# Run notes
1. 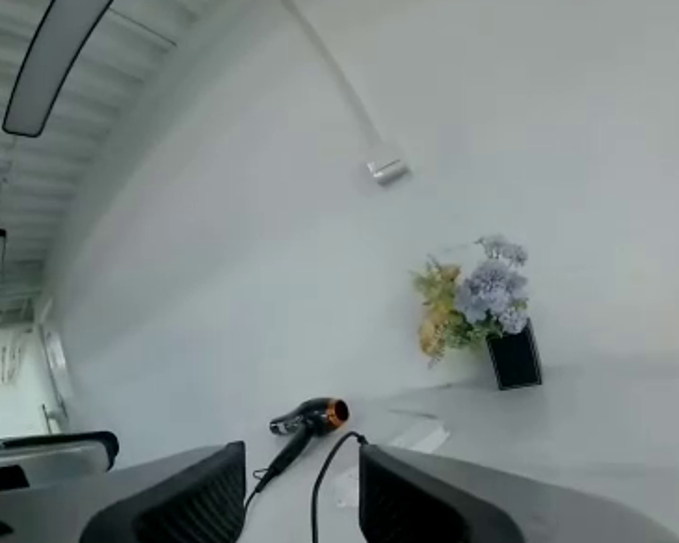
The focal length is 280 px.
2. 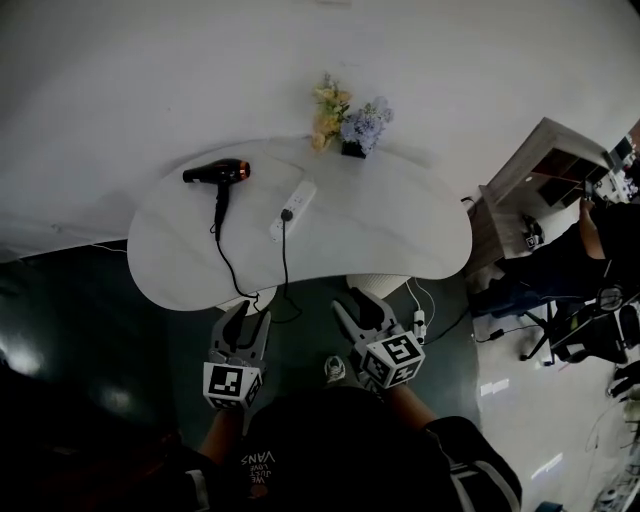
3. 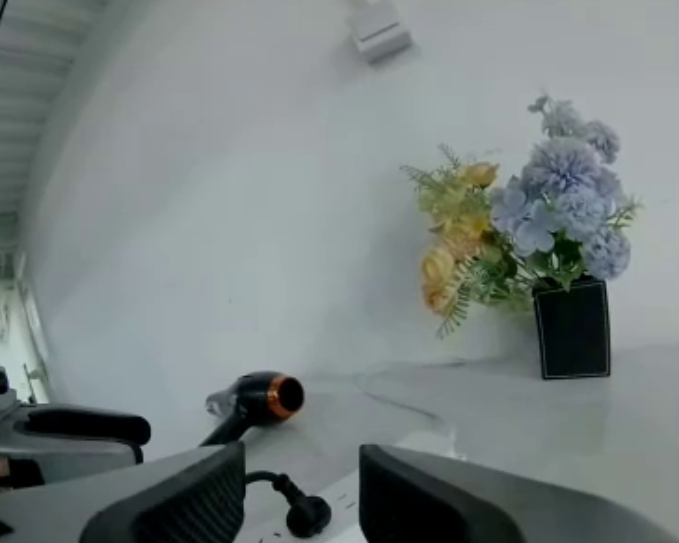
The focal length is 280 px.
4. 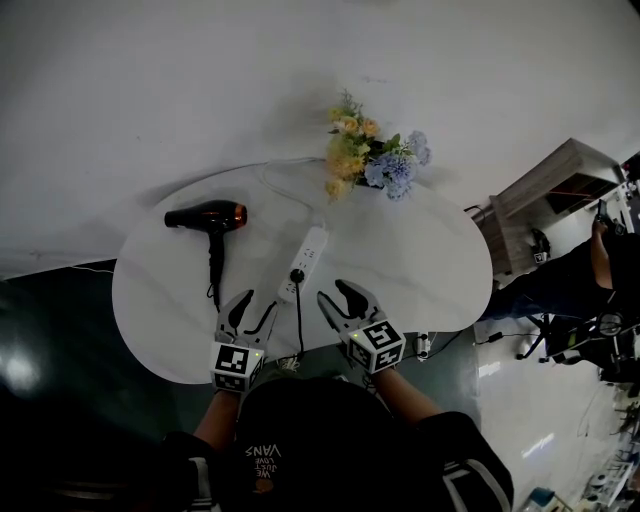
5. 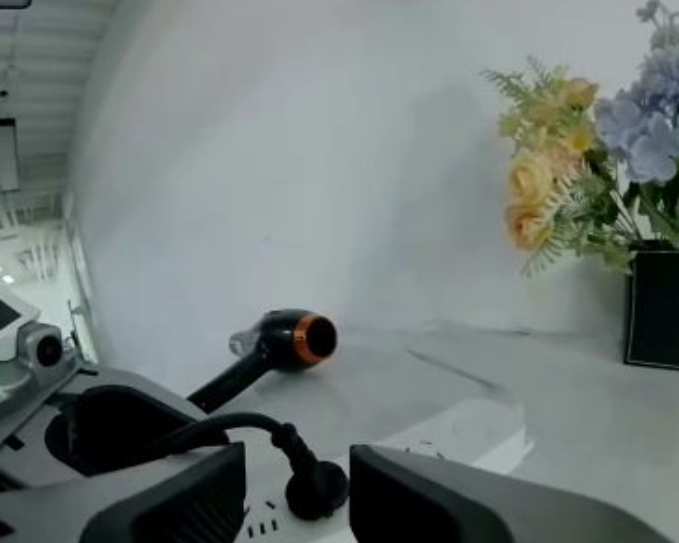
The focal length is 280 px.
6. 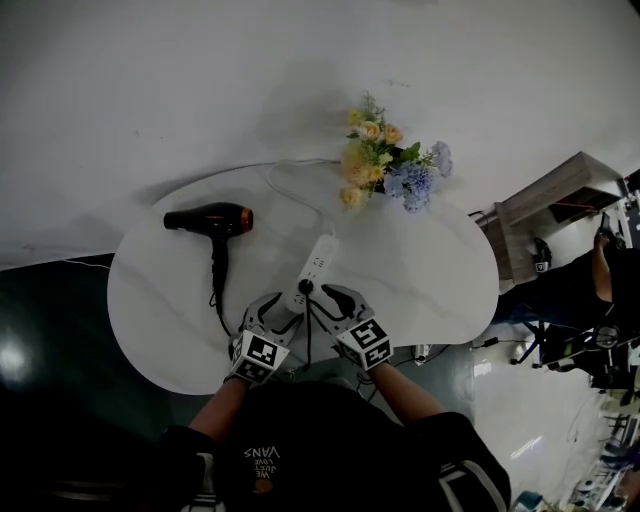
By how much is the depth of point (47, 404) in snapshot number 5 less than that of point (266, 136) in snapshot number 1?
82.5 cm.
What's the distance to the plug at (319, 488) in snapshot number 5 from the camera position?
11.3 cm.
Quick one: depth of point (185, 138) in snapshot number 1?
109.8 cm.
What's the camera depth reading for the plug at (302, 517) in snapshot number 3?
15.6 cm.
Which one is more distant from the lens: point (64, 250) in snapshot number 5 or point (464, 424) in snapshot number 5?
Point (64, 250) in snapshot number 5.
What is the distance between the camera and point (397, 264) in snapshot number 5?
47.8 cm.
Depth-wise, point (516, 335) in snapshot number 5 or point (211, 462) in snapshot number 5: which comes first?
Point (211, 462) in snapshot number 5.
